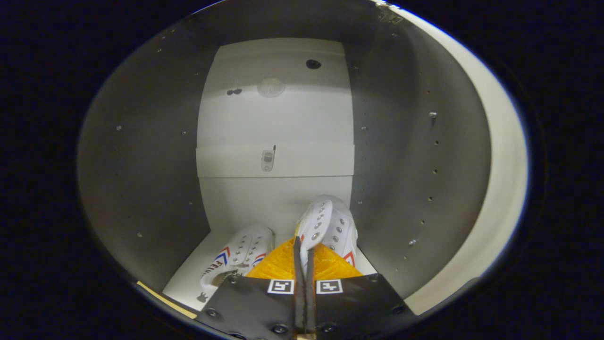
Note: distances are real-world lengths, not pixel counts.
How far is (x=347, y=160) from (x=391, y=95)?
16.9 cm

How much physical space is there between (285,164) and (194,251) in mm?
259

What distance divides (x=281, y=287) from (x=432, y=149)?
0.167 meters

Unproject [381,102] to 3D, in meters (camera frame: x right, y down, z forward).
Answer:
(0.108, -0.121, 0.179)

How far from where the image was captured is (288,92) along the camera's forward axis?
260 mm

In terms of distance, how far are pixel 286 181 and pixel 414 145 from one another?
0.737 feet

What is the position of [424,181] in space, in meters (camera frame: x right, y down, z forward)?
(0.115, 0.006, 0.118)

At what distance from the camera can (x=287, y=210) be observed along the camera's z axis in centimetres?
30.0

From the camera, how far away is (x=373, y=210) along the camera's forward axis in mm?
221

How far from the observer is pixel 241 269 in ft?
0.521

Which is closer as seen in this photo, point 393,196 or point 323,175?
point 393,196

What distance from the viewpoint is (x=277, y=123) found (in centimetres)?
26.9

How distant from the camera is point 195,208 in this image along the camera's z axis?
240 millimetres

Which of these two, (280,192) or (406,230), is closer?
(406,230)

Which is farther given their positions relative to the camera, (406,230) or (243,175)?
(243,175)

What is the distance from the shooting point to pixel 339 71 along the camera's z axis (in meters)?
0.260

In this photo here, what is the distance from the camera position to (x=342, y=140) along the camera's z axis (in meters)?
0.289

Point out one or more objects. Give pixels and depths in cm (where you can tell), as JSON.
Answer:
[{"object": "horizontal ledge", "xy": [321, 161], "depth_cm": 29.0}, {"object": "white shoe", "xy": [330, 221]}, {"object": "cabinet floor", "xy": [189, 278]}, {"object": "shoe cabinet", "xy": [273, 118], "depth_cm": 26.6}]
